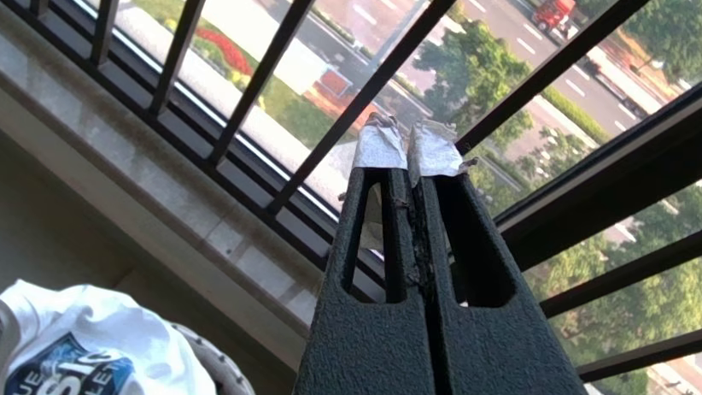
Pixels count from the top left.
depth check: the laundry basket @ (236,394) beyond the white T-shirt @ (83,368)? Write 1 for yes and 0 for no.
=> 1
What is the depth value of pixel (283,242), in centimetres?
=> Looks like 80.5 cm.
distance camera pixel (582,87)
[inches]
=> Somewhere near 20.7 in.
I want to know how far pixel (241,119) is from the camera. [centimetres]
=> It's roughly 70.1 cm from the lens.
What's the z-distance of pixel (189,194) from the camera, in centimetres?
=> 79.2 cm from the camera.
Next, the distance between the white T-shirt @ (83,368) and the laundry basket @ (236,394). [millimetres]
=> ~180 mm
